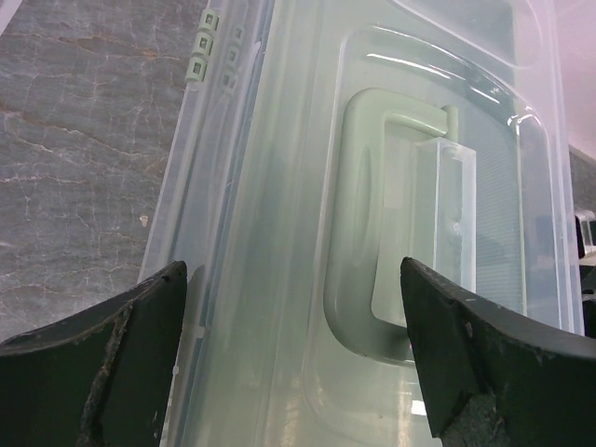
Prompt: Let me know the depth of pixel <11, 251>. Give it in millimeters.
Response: 258 mm

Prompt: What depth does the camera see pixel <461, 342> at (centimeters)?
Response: 9.3 cm

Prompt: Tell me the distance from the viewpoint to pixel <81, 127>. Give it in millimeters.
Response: 293 mm

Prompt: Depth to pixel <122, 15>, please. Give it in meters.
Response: 0.326 m

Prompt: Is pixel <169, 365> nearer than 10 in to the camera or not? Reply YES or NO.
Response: YES

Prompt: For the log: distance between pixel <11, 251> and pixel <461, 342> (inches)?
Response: 11.8 in

